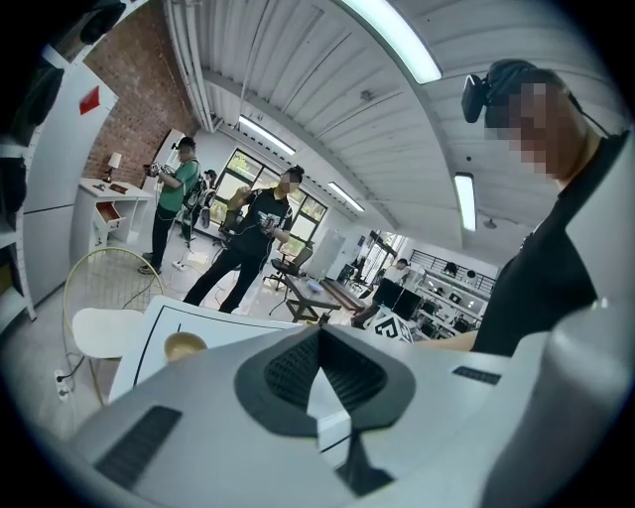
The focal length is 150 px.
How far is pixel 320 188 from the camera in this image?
14.275 ft

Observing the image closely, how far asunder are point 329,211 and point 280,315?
3.450 metres

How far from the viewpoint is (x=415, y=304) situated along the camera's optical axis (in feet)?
7.063

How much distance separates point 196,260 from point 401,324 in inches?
113.77

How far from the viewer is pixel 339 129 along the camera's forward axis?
5.916ft

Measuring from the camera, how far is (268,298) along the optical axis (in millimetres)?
2414

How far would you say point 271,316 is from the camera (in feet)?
6.499

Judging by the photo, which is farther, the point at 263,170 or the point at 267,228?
the point at 263,170

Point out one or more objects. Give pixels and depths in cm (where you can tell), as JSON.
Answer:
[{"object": "black-lined table", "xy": [237, 327], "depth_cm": 50.5}, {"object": "bowl", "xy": [184, 345]}]

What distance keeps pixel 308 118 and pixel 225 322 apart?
8.768 feet

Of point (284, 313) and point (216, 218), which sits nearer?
point (284, 313)

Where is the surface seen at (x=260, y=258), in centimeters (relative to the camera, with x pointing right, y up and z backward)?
(-51.6, -5.0, -128.2)

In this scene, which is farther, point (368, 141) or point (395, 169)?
point (395, 169)

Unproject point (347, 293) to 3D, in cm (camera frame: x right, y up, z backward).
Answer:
(90.7, -125.4, -450.7)

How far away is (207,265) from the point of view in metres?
2.213

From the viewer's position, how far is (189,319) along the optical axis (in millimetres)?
393

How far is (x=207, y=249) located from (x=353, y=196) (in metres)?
3.655

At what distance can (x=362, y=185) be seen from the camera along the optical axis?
2994 mm
